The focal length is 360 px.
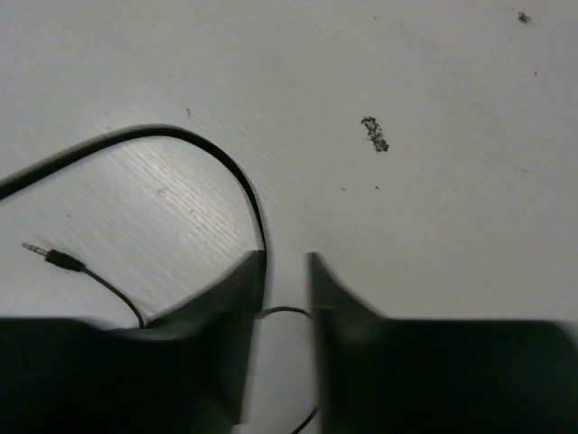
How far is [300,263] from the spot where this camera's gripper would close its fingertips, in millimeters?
82

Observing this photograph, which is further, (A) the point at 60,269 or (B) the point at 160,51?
(B) the point at 160,51

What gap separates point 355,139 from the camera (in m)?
0.250

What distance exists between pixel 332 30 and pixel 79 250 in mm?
232

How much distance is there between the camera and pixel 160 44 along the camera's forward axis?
0.812ft

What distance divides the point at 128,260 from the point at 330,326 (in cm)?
18.3

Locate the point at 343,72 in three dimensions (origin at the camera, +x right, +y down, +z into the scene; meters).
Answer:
(0.034, -0.104, 0.259)

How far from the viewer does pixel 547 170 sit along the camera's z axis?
26.2 cm

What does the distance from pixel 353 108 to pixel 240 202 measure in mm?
105

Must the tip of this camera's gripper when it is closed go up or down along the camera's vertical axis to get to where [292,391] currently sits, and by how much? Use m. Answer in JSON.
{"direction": "down", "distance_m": 0.089}

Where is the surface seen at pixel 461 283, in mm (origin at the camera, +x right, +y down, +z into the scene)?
(111, 47, 239)

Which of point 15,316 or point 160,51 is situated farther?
point 160,51

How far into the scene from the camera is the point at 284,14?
0.263 meters

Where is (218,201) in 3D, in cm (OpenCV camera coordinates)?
(-5.2, -0.9, 23.2)

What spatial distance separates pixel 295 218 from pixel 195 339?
0.578 feet

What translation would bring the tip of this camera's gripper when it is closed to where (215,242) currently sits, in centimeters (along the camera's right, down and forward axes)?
(-4.6, -0.1, 7.7)

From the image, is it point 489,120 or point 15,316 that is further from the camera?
point 489,120

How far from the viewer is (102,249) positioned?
0.717ft

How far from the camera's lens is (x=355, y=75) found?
10.22 inches

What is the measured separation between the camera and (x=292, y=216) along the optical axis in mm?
235

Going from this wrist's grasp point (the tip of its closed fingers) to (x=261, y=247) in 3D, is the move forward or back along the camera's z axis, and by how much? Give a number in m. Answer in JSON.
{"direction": "forward", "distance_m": 0.080}

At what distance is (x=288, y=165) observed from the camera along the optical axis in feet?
0.792

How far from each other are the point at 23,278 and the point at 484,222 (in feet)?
0.989

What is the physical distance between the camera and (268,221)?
23.3 cm

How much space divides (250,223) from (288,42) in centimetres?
13.7
